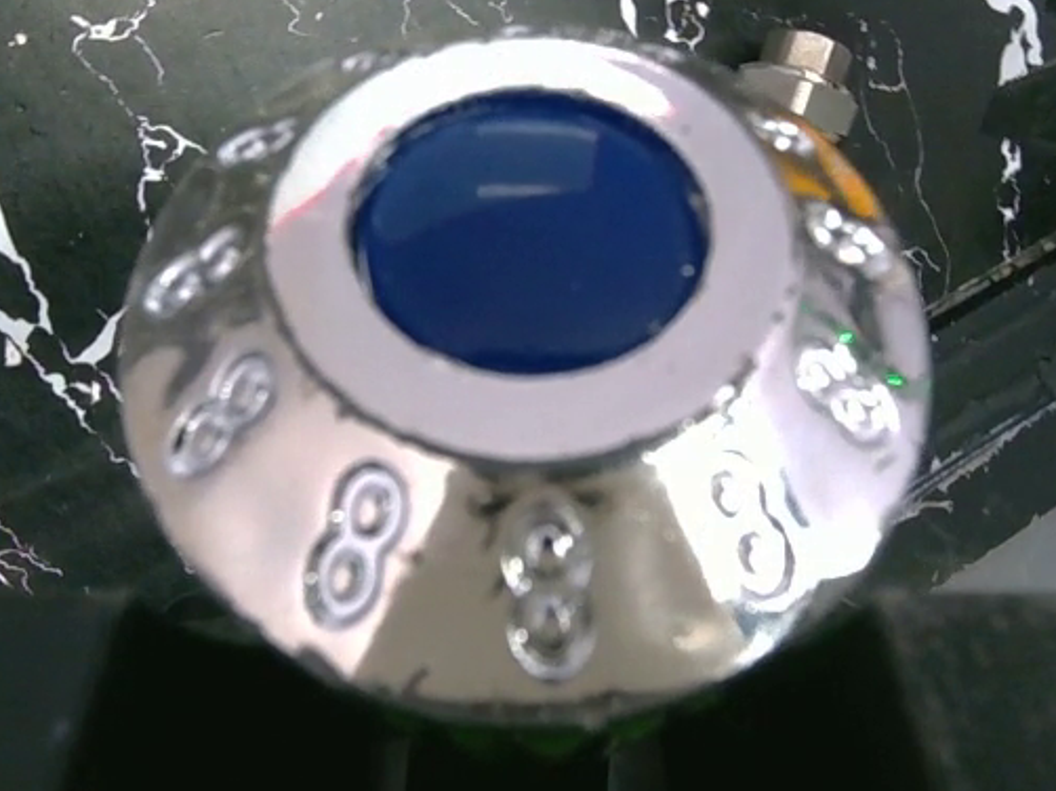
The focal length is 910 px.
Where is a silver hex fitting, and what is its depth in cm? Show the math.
Position in the image: (798, 76)
Endpoints: (764, 48), (855, 101)
Size in the image = sqrt((855 - 764)^2 + (101 - 48)^2) = 105 px
Real size ≈ 3.3 cm
Distance from the camera = focal length * real size / size in the image = 910 * 3.3 / 105 = 28.6 cm
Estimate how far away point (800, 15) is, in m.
0.31
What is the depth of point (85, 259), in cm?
24.6
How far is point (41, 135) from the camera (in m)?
0.23
